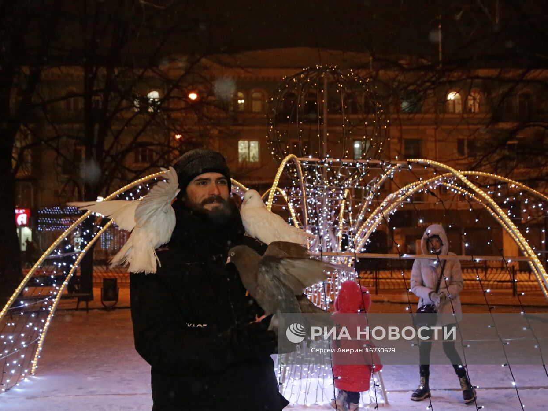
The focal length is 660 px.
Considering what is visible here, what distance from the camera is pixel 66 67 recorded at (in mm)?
17487

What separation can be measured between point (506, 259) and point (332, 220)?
2.25 m

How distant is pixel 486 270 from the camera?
69.3 ft

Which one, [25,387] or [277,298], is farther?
[25,387]

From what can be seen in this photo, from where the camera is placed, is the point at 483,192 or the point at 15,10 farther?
the point at 15,10

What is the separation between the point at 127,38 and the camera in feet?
54.5

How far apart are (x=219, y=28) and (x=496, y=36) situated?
6816mm

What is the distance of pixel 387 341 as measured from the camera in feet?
29.1

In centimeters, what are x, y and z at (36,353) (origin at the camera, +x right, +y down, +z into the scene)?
(-279, 174, 772)

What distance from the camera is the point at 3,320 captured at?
1306 centimetres

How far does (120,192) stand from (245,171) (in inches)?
568

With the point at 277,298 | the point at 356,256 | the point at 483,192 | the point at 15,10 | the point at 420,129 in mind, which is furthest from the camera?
the point at 420,129

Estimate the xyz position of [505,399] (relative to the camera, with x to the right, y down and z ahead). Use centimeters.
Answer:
(228, 191, 644)

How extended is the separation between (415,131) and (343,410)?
25.4m

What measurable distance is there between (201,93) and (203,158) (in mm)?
15814

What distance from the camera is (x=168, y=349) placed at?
6.85ft

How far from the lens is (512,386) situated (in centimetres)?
698

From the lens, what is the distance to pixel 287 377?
260 inches

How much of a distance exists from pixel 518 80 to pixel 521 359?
6837 mm

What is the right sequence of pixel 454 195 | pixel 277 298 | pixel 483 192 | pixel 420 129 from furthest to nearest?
1. pixel 420 129
2. pixel 454 195
3. pixel 483 192
4. pixel 277 298

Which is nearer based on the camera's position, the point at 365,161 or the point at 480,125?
the point at 365,161

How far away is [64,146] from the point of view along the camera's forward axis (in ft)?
52.9

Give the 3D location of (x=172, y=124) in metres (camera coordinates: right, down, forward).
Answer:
(-2.55, -2.05, 16.50)
